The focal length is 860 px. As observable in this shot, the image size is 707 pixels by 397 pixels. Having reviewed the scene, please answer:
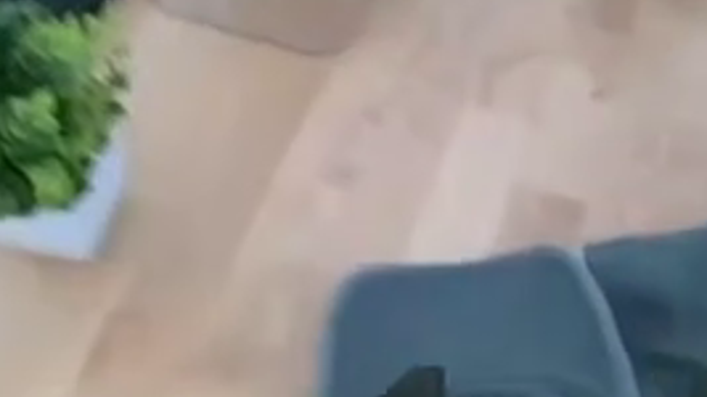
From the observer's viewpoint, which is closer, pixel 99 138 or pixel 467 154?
pixel 99 138

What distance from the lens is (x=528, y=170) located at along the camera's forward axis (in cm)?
54.8

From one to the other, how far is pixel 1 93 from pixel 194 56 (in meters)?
0.207

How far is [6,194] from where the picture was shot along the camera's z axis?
0.417 metres

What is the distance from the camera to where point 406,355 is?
459mm

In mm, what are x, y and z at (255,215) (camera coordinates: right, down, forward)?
(-56, 11, 526)

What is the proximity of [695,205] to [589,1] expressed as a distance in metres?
0.191

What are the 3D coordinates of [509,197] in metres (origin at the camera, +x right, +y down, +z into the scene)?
(0.100, -0.001, 0.537)

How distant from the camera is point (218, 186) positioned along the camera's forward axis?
0.537 m

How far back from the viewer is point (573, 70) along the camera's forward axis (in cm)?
59.9

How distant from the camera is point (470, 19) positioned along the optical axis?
62.3cm

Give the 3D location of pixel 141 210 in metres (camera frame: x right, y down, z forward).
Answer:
(-0.122, 0.008, 0.528)

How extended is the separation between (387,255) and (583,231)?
12.4 cm

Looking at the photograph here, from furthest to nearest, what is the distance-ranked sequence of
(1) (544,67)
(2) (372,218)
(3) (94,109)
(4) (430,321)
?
(1) (544,67) > (2) (372,218) > (4) (430,321) > (3) (94,109)

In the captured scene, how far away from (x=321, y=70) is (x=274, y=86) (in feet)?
0.113

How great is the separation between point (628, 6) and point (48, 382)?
18.55 inches

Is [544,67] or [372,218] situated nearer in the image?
[372,218]

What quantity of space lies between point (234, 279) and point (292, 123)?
0.388 feet

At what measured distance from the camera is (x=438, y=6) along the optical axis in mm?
631

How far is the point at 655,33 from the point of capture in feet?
2.041

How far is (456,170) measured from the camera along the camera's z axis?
0.547m

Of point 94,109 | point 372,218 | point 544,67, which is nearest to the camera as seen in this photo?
point 94,109

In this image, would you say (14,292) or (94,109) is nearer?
(94,109)
